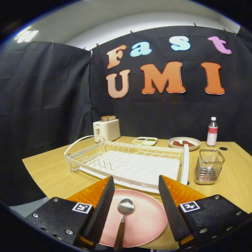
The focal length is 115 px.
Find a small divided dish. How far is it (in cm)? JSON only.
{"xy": [144, 141], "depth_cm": 78.7}
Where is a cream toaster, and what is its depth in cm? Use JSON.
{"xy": [106, 129], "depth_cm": 69.9}
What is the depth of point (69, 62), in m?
0.879
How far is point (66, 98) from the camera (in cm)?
93.0
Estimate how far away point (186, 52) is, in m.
0.646
